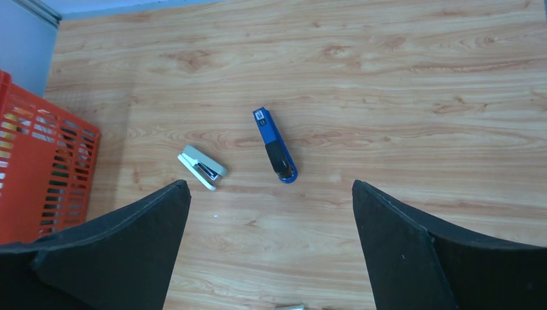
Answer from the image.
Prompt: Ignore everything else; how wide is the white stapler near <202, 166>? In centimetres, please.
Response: That'd be about 4.5 cm.

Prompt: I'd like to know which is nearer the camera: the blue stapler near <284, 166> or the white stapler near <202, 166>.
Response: The blue stapler is nearer.

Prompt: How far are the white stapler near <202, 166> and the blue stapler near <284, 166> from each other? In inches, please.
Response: ~6.9 in

